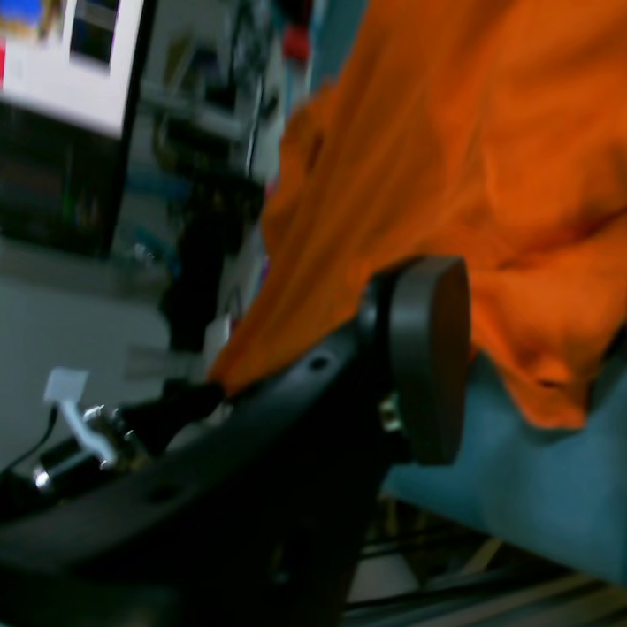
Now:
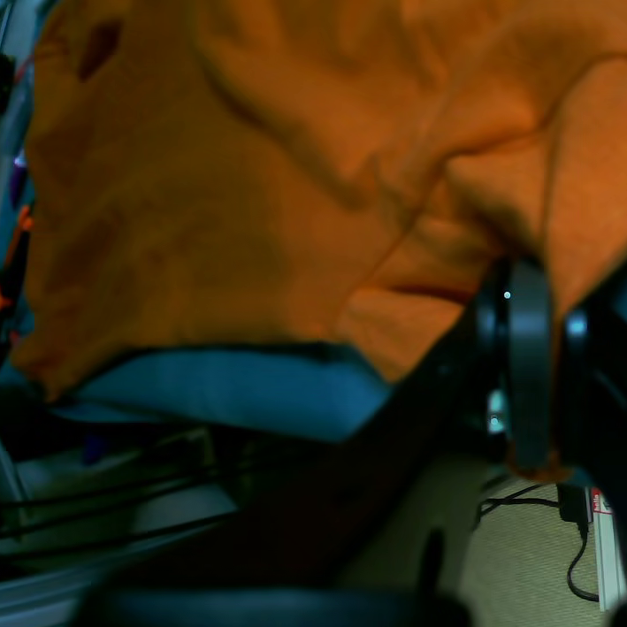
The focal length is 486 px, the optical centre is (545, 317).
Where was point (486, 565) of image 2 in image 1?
out of view
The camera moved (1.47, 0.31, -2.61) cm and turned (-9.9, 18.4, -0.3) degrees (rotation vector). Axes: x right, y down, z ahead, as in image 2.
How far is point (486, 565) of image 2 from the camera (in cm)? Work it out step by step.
Match in image 1: out of view, so can't triangulate
Depth ≈ 106.3 cm
